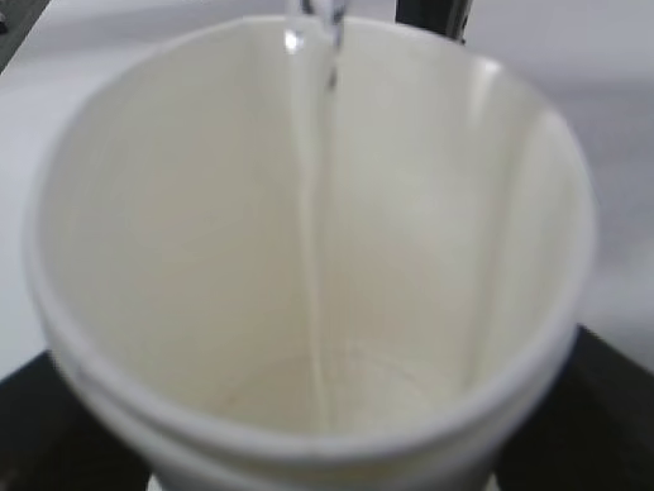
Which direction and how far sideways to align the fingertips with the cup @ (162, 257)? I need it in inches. 1.1 to the left
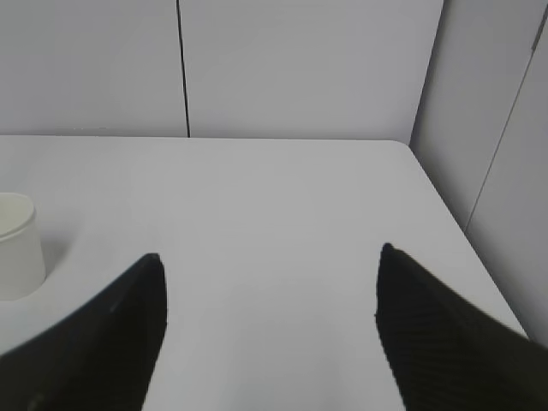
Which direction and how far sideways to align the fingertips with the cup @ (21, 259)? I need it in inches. 8.7 to the left
